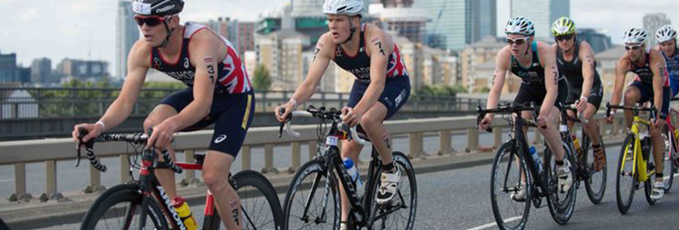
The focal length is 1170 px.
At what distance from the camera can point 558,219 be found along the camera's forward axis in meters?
10.1

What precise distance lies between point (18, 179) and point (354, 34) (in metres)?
4.80

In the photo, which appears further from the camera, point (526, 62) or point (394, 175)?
point (526, 62)

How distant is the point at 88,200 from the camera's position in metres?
11.4

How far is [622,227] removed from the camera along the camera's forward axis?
10.0 meters

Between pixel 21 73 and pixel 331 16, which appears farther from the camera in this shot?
pixel 21 73

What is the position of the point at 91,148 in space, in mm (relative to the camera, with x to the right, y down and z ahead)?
(-1220, 163, 5750)

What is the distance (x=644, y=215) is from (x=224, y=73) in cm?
586

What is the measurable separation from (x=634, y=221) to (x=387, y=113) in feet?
11.4

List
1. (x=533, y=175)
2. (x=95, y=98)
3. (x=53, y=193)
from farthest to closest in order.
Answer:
(x=95, y=98) → (x=53, y=193) → (x=533, y=175)

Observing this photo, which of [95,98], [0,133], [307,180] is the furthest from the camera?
[95,98]

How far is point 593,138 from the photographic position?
462 inches

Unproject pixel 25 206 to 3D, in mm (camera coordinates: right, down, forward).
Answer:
(-2892, 842, 10758)

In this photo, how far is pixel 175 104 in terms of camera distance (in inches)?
261

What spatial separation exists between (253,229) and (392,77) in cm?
194

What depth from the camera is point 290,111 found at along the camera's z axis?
7.35 metres

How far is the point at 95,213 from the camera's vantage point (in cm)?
537

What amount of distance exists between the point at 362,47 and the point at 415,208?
154 centimetres

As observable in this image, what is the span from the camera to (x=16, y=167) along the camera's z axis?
36.4ft

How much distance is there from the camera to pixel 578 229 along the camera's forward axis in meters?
9.84

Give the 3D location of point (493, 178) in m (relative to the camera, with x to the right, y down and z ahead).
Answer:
(1.18, 0.49, 8.95)

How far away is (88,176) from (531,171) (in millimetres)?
9055
